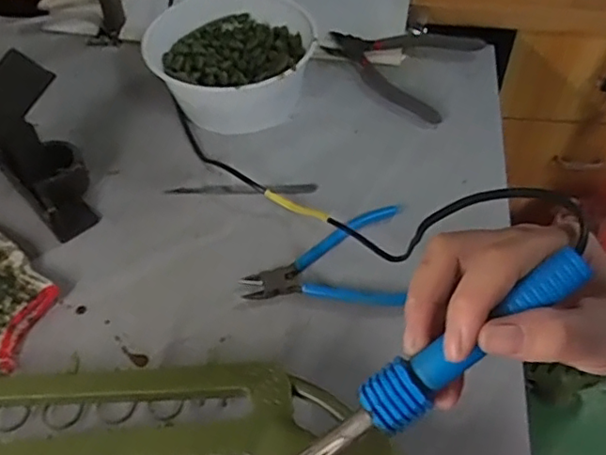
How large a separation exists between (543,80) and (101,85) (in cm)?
58.3

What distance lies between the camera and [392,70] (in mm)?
657

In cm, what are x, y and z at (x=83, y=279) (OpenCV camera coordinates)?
(-18.3, 4.4, 50.1)

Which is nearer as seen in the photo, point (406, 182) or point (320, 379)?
point (320, 379)

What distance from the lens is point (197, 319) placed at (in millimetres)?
470

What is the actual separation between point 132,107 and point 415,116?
30.4 centimetres

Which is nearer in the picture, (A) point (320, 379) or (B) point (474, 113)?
(A) point (320, 379)

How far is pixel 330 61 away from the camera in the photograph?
68.0 cm

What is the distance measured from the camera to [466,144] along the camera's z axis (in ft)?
1.927

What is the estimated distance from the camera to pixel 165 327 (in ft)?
1.540

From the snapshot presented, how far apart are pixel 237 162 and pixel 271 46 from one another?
147mm

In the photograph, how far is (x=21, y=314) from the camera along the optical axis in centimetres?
46.9

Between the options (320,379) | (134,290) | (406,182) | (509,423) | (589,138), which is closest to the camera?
(509,423)

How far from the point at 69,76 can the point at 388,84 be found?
37.0 cm

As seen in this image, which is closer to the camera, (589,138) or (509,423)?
(509,423)

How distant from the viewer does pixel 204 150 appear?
594 millimetres

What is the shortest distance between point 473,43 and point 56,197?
47.8 cm

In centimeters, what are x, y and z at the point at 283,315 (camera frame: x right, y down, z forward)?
(-1.5, 6.9, 46.2)

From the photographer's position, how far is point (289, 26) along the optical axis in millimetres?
642

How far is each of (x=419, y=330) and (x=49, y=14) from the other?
0.690 metres

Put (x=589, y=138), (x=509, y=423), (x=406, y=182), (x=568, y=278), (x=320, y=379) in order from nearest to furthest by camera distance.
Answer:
(x=568, y=278), (x=509, y=423), (x=320, y=379), (x=406, y=182), (x=589, y=138)

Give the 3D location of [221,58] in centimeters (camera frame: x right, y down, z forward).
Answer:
(-8.7, -18.1, 64.2)

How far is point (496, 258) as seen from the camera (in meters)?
0.239
